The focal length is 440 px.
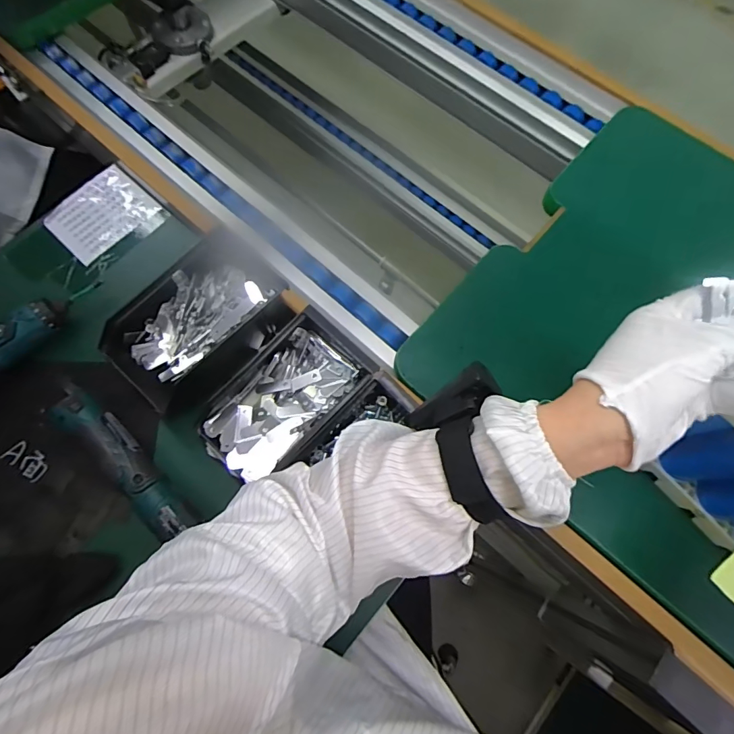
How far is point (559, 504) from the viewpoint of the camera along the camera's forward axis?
0.271 meters

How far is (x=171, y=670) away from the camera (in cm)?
20.4

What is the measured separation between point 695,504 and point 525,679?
86.1cm

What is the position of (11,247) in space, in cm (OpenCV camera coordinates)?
(-44.1, -14.9, 54.5)

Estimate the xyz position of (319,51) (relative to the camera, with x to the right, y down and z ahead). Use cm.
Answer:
(-15.3, -102.3, 137.7)

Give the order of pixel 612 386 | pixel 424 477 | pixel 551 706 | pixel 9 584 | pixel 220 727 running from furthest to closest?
pixel 551 706 → pixel 9 584 → pixel 424 477 → pixel 612 386 → pixel 220 727

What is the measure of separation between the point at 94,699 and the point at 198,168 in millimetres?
560

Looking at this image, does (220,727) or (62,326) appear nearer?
(220,727)

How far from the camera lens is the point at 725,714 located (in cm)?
37.7

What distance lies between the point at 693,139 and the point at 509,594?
1013 mm

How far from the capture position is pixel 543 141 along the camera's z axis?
2.068 ft

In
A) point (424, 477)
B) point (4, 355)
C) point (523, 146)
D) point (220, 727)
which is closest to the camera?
point (220, 727)

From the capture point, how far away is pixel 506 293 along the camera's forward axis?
1.638ft

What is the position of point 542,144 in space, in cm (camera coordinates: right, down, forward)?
(25.9, -33.1, 63.2)

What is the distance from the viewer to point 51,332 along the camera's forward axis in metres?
0.494

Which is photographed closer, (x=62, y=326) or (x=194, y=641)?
(x=194, y=641)

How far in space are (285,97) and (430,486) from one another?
3.537ft

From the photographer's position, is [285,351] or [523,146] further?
[523,146]

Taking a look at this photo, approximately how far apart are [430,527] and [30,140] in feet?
2.868

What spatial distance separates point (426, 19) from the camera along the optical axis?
25.24 inches

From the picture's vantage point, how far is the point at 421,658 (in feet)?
1.501

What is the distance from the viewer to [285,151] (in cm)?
112.1

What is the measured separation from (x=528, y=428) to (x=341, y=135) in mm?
952
